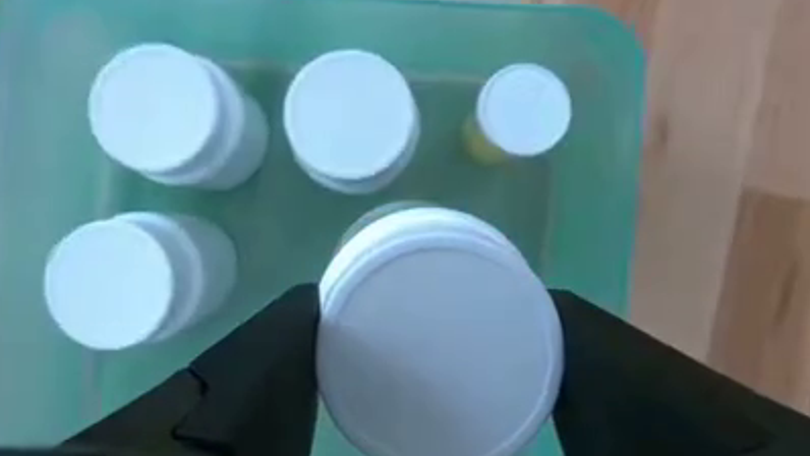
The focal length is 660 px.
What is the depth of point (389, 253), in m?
0.094
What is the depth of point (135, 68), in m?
0.179
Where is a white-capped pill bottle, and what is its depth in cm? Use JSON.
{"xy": [438, 336], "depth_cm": 9.3}
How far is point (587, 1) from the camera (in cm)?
25.4
